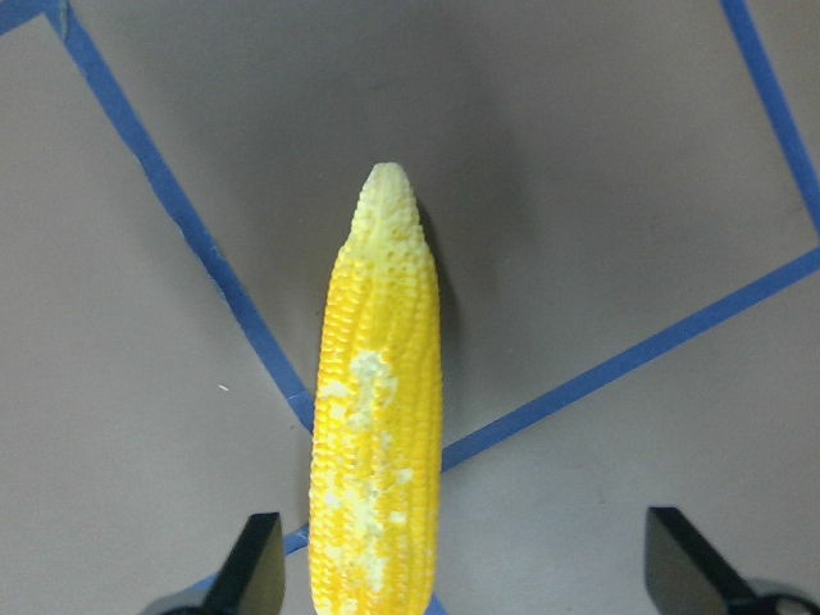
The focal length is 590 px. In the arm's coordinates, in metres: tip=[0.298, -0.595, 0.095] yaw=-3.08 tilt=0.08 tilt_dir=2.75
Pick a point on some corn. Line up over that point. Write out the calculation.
Corn: pixel (378, 423)
Spot straight below the gripper: (435, 439)
Gap right in the picture ≈ -0.021 m
Gap up in the picture ≈ 0.008 m
Picture right, in the arm's axes = (cos(yaw), sin(yaw)) = (cos(-3.08), sin(-3.08)) = (-0.998, -0.062)
Picture up, in the arm's axes = (-sin(yaw), cos(yaw)) = (0.062, -0.998)
Move = gap right * picture right + gap up * picture up = -0.021 * (-0.998, -0.062) + 0.008 * (0.062, -0.998) = (0.021, -0.007) m
Goal = tip + move = (0.298, -0.595) + (0.021, -0.007) = (0.319, -0.602) m
Length of the move = sqrt(0.021^2 + (-0.007)^2) = 0.022 m
Lined up before the move (within 0.02 m)? 0.022 >= 0.02, so no
